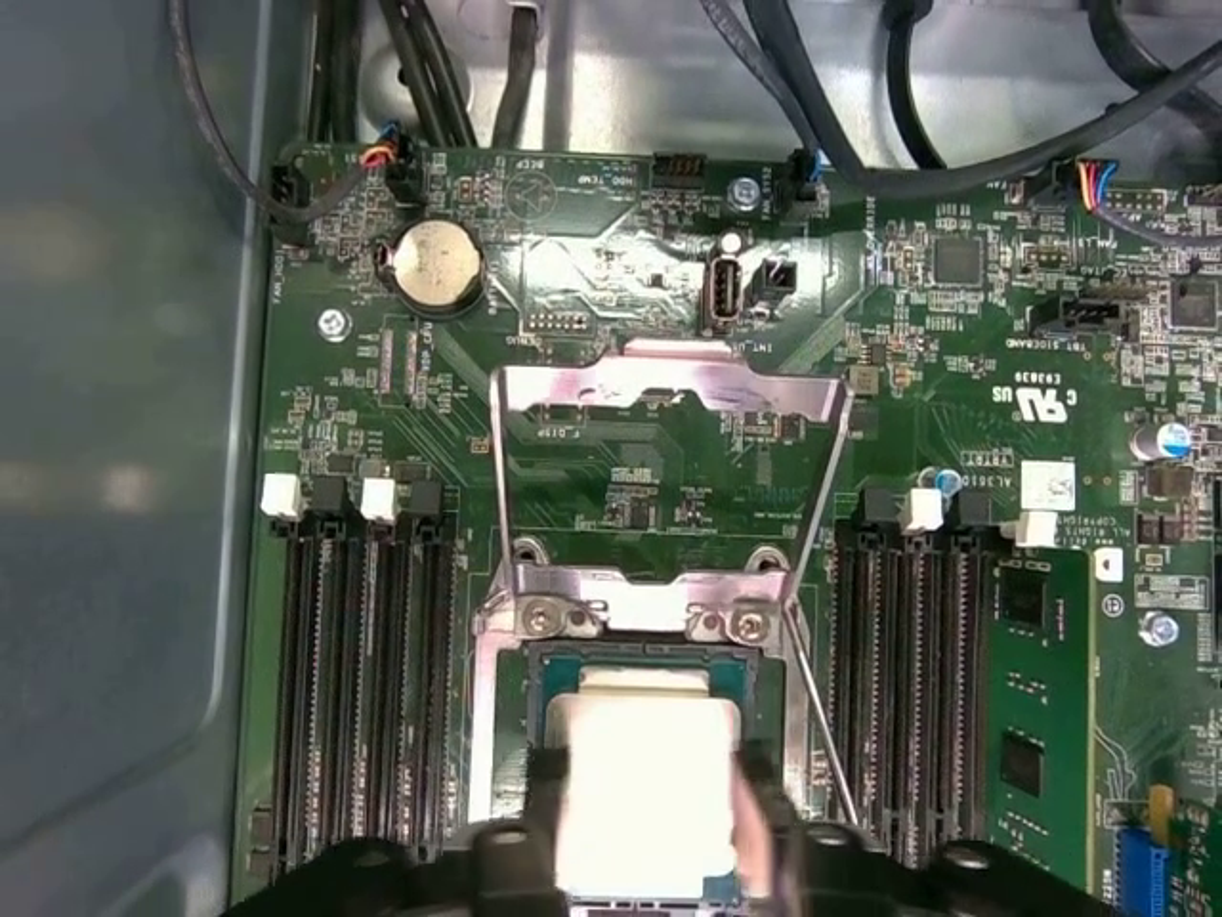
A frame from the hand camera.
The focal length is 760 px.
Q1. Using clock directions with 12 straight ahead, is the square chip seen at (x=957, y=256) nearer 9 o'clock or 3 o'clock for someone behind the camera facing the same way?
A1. 3 o'clock.

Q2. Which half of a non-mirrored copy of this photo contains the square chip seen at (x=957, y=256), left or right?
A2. Right.

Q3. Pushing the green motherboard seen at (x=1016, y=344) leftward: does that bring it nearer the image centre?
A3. Yes.

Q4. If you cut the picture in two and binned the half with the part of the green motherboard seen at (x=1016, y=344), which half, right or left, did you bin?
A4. Right.

